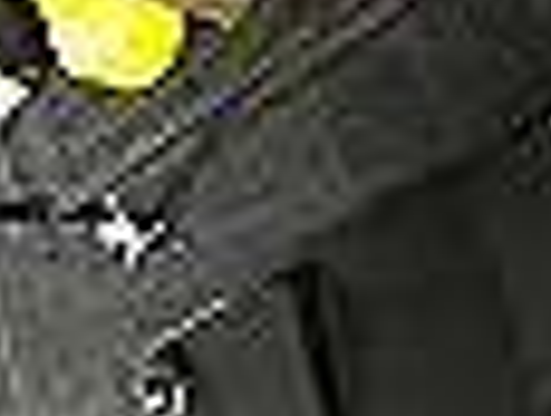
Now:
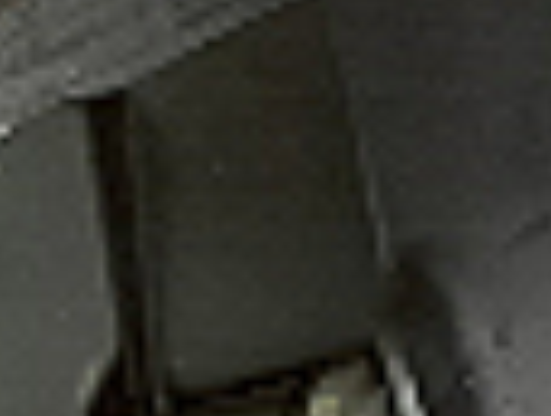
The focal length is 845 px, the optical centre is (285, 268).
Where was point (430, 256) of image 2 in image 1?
out of view
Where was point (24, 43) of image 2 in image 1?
[220, 194]
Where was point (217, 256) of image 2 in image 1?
[405, 400]
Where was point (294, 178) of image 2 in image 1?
[462, 336]
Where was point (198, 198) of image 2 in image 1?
[384, 351]
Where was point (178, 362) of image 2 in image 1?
out of view
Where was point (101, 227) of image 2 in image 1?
[311, 381]
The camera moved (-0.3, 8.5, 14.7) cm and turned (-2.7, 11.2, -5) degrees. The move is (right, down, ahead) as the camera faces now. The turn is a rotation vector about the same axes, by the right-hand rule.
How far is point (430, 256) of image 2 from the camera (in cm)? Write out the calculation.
Same point in image 1: out of view, so can't triangulate
Depth ≈ 45.2 cm
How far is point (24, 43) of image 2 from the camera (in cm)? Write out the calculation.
Same point in image 1: (220, 194)
Lens distortion: small
Without the rotation = (220, 194) rotated by (2.7, -11.2, 5) degrees = (57, 137)
Disparity in y = 137 − 43 = 94 px
Pixels from centre = 137 − 268 = -131 px
Depth = (focal length × move down − pixels from centre × move ahead) / disparity = (845 × 8.5 − (-131) × 14.7) / 94 = (7182.5 − (-1925.7)) / 94 = 9108.2 / 94 = 96.9 cm
